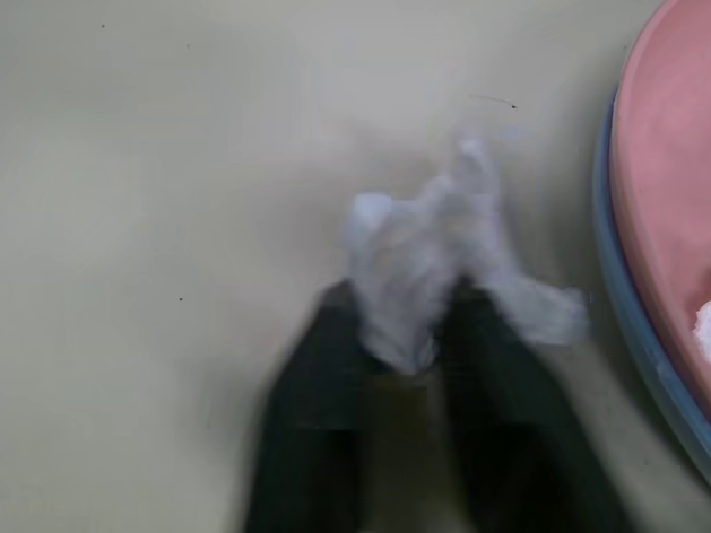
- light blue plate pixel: (640, 323)
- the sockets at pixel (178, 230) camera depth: Not visible
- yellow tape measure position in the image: Yellow tape measure not visible
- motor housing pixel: Not in this picture
